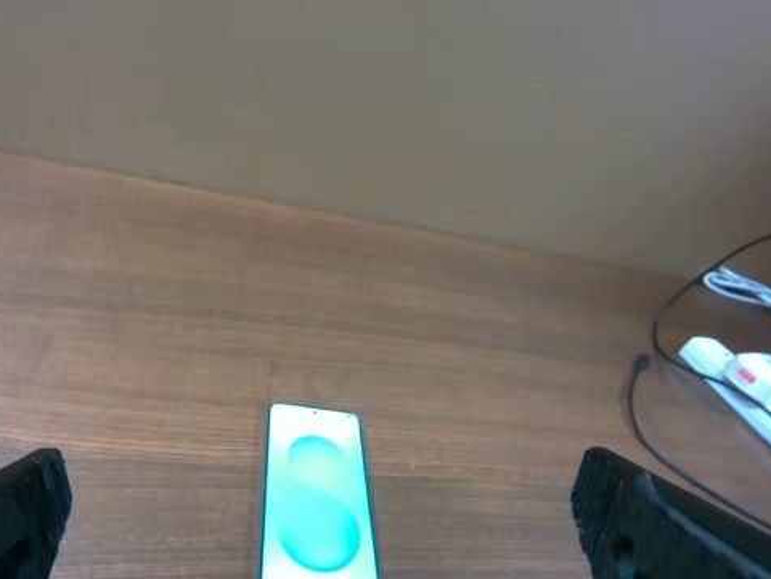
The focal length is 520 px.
Would the hand remain short of the phone following a 100 mm forward move along its axis?
Answer: Yes
How far left or right should I steer the arm to line up with the phone?
Answer: It's 4 mm left.
